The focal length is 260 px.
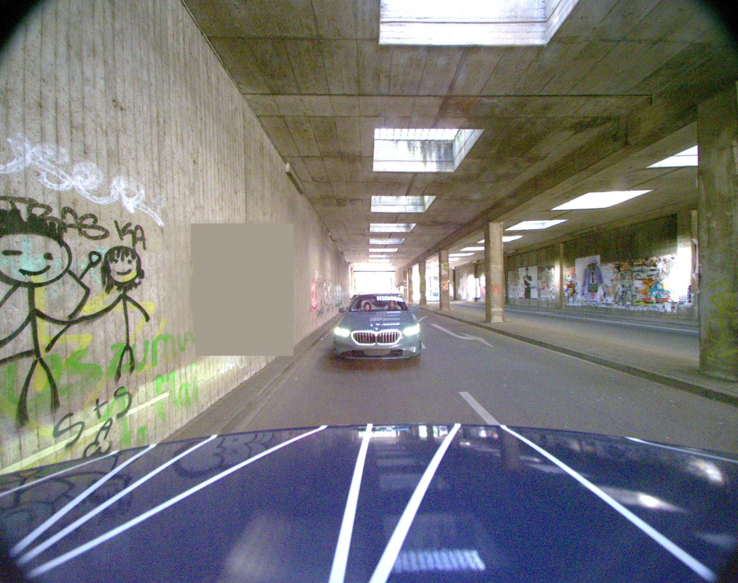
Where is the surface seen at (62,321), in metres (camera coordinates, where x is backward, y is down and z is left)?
(-1.78, 0.18, 2.11)

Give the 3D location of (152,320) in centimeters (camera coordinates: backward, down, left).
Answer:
(-257, 26, 216)

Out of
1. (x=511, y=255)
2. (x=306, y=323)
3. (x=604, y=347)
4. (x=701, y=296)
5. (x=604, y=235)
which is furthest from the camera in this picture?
(x=511, y=255)

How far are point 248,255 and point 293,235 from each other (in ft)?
10.1

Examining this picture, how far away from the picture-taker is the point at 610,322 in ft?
38.4

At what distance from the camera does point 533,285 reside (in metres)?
20.9

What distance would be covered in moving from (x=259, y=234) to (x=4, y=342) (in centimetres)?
394

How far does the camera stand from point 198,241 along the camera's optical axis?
3278 mm

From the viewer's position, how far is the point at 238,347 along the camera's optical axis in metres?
4.21

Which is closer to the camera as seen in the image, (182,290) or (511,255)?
(182,290)

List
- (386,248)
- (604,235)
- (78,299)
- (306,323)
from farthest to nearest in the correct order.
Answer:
(386,248), (604,235), (306,323), (78,299)

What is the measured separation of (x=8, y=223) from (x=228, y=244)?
2.48 metres

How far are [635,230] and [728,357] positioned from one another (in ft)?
42.8

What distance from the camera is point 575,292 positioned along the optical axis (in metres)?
16.7

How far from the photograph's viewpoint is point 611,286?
14.2 m

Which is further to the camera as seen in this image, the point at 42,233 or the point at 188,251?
the point at 188,251

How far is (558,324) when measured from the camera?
11236 millimetres

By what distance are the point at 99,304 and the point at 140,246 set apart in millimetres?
652

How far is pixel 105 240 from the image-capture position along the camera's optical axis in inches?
84.0

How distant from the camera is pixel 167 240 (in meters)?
2.80

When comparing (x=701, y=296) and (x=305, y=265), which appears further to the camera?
(x=305, y=265)

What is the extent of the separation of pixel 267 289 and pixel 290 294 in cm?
159

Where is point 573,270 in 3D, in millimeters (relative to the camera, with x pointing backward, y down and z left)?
(-16864, -1585, -13178)
